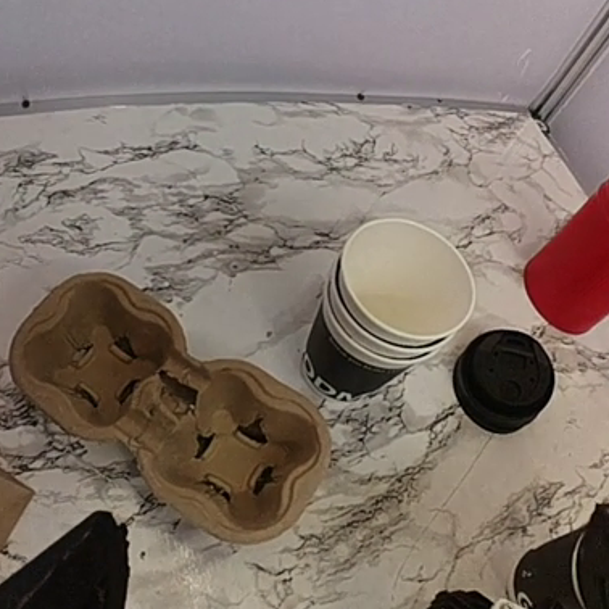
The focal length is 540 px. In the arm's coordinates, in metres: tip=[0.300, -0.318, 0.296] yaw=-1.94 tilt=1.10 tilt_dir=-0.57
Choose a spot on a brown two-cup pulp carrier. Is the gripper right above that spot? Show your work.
Brown two-cup pulp carrier: at (229, 445)
Going straight down, the gripper lands at: (201, 586)
Offset right in the picture ≈ 0.010 m
Offset up in the picture ≈ 0.096 m
Picture right, in the arm's axes = (cos(yaw), sin(yaw)) = (cos(-1.94), sin(-1.94)) = (-0.361, -0.933)
Picture up, in the arm's axes = (-sin(yaw), cos(yaw)) = (0.933, -0.361)
Move = offset right × picture right + offset up × picture up = 0.010 × (-0.361, -0.933) + 0.096 × (0.933, -0.361) = (0.086, -0.044) m
Goal = tip + move = (0.300, -0.318) + (0.086, -0.044) = (0.386, -0.362) m
Distance to move = √(0.086² + (-0.044)²) = 0.097 m
Lined up (within 0.02 m)? 0.097 ≥ 0.02, so no
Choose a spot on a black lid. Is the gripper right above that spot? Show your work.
Black lid: at (505, 369)
Going straight down, the gripper lands at: (201, 586)
Offset right in the picture ≈ 0.234 m
Offset up in the picture ≈ 0.180 m
Picture right, in the arm's axes = (cos(yaw), sin(yaw)) = (cos(-1.94), sin(-1.94)) = (-0.361, -0.933)
Picture up, in the arm's axes = (-sin(yaw), cos(yaw)) = (0.933, -0.361)
Move = offset right × picture right + offset up × picture up = 0.234 × (-0.361, -0.933) + 0.180 × (0.933, -0.361) = (0.083, -0.283) m
Goal = tip + move = (0.300, -0.318) + (0.083, -0.283) = (0.383, -0.601) m
Distance to move = √(0.083² + (-0.283)²) = 0.295 m
Lined up (within 0.02 m)? 0.295 ≥ 0.02, so no
